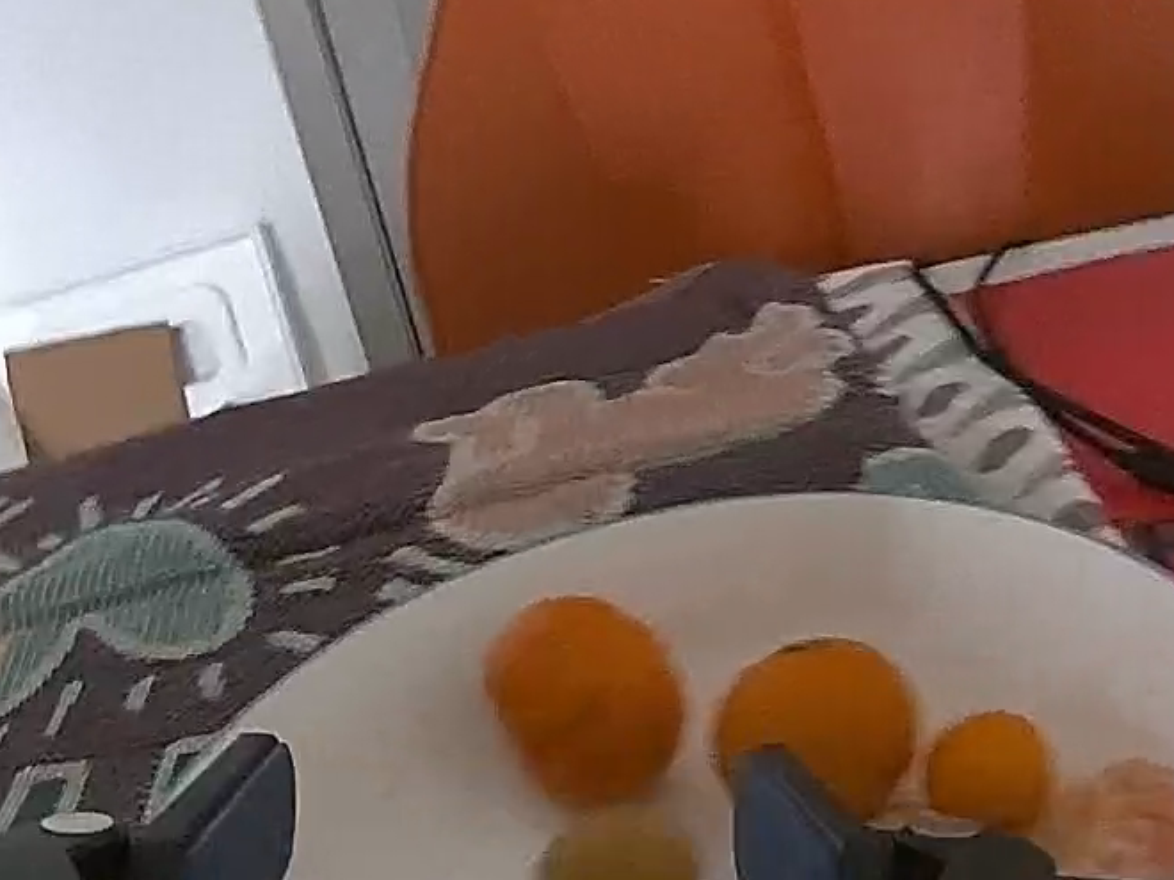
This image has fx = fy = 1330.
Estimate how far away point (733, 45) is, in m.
0.736
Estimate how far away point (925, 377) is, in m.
0.396
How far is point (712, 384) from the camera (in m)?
0.429
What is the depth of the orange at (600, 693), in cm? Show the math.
Physical size ≈ 3.4 cm
Endpoints: (513, 737), (669, 659)
Apparent size = √((669 - 513)² + (737 - 659)²) = 174 px
Depth = focal length × physical size / apparent size = 1330 × 3.4 / 174 = 26.0 cm
